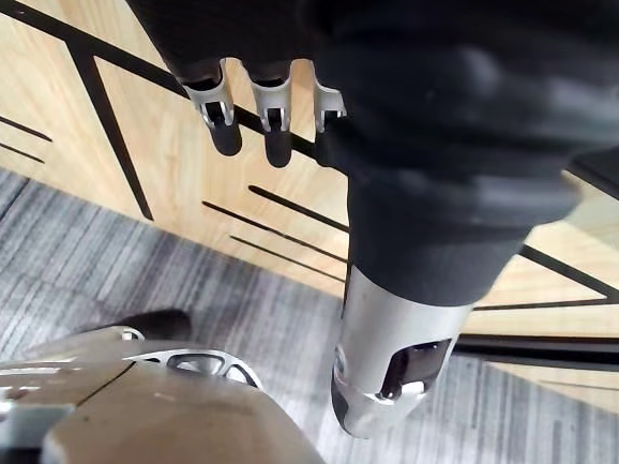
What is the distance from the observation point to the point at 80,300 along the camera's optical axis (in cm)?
55.4

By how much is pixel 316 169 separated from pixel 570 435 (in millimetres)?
1058

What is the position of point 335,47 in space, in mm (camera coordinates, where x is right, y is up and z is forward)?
(5, 32, 58)

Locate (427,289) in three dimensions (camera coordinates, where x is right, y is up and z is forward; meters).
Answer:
(0.027, -0.013, 0.074)

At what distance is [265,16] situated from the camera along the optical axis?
0.069m

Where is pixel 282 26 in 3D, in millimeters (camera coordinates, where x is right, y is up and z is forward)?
(-6, 44, 71)

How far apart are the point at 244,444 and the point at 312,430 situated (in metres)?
0.575

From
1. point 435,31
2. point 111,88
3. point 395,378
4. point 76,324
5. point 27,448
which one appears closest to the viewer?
point 435,31

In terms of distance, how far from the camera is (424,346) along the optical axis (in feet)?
0.285

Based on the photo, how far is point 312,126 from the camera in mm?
232

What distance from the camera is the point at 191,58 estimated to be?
0.281 ft

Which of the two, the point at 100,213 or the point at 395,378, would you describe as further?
the point at 100,213

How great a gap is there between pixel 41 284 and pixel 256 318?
1.205 ft

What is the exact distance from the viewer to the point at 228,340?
0.614 m

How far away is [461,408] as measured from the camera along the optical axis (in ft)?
2.512

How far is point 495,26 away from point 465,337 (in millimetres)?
731

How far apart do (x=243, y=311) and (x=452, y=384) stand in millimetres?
538

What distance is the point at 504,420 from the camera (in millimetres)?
790

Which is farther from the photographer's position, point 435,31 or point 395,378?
point 395,378

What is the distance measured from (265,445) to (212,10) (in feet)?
0.530

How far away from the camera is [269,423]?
0.168m

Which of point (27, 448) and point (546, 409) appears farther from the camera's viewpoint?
point (546, 409)

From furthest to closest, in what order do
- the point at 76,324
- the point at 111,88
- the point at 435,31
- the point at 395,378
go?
the point at 76,324 > the point at 111,88 > the point at 395,378 > the point at 435,31
